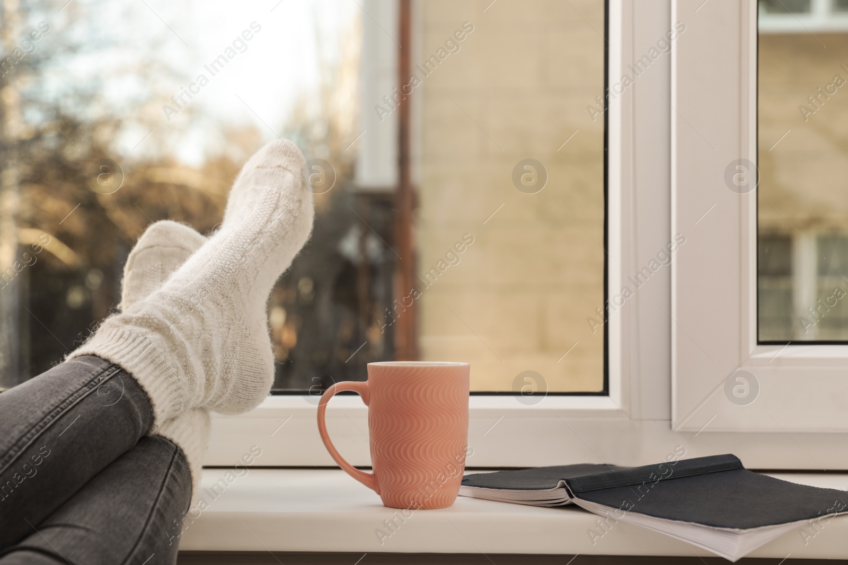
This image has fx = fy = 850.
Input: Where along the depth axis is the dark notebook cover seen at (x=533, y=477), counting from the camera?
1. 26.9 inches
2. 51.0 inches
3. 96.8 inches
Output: 1.
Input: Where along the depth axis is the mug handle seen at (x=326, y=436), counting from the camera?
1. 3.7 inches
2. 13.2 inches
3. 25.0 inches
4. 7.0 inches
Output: 3.
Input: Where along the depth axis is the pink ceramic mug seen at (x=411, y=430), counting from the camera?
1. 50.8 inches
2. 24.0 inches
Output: 2.
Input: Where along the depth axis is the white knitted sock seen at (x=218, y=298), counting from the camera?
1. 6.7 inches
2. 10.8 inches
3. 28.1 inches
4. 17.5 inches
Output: 3.
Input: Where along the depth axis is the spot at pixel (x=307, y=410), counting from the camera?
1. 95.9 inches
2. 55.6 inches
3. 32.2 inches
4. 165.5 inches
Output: 3.
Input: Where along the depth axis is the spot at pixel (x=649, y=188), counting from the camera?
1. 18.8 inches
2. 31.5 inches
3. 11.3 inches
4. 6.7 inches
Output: 2.
